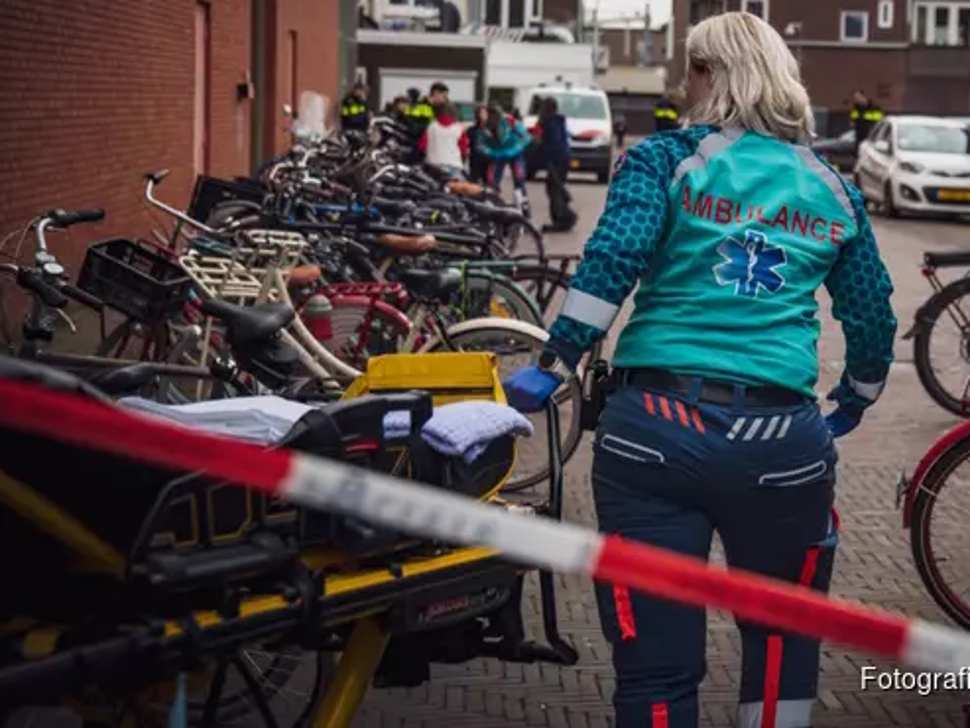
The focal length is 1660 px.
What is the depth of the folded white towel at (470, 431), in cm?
377.7
